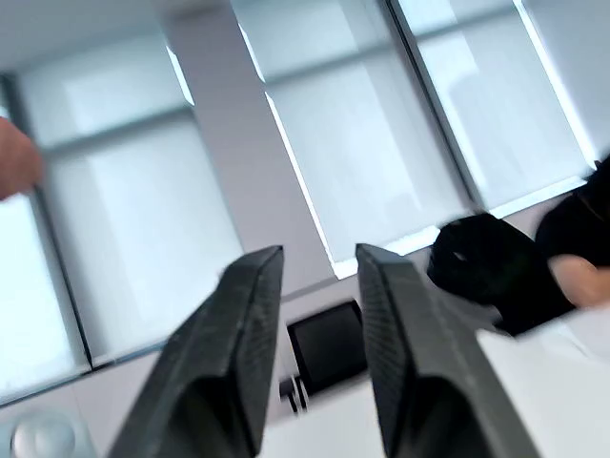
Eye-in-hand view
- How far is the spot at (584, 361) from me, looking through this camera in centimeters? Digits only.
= 55.7
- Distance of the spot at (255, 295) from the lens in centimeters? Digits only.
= 6.7
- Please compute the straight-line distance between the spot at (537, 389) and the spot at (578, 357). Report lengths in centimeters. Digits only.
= 13.8
